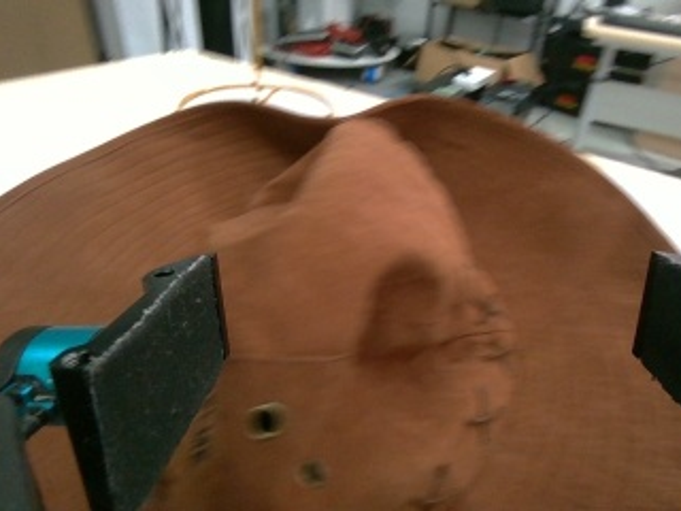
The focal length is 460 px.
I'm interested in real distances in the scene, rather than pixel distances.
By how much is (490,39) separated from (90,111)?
318.4 cm

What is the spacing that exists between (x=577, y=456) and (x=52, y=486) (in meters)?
0.190

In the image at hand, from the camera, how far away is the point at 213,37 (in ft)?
4.727

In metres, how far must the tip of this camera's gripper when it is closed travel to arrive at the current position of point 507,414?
0.112

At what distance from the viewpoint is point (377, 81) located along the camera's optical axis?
118.36 inches

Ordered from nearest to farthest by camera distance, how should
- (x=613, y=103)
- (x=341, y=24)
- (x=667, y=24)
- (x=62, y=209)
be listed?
(x=62, y=209) < (x=667, y=24) < (x=613, y=103) < (x=341, y=24)

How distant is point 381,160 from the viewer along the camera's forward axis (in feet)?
0.637

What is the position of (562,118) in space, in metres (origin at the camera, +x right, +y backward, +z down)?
(1.295, -2.584, -0.801)

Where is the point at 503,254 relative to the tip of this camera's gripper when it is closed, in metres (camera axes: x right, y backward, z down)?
(0.077, -0.154, -0.007)

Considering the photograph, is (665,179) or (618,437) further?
(665,179)

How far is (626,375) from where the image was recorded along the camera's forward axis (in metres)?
0.190

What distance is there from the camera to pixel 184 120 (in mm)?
286

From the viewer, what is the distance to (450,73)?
5.796 feet

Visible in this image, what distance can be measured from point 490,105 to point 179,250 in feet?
5.502

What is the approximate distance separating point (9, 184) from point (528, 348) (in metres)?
0.381

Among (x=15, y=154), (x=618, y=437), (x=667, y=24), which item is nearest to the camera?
(x=618, y=437)

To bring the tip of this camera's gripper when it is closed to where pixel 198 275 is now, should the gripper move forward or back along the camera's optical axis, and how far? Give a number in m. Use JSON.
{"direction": "back", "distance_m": 0.025}

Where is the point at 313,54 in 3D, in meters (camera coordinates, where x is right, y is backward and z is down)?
(-0.159, -2.856, -1.236)

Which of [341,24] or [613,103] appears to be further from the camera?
[341,24]

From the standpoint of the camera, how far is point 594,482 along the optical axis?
0.156m

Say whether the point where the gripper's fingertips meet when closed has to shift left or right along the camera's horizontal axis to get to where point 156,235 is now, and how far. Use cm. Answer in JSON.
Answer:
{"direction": "left", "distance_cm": 11.9}

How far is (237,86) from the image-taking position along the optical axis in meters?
0.595

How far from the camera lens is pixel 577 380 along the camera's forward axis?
0.196m

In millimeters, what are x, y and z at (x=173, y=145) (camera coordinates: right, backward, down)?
(-98, -283, -65)

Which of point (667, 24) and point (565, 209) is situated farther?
point (667, 24)

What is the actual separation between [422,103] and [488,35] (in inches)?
128.99

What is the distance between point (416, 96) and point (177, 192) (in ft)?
0.515
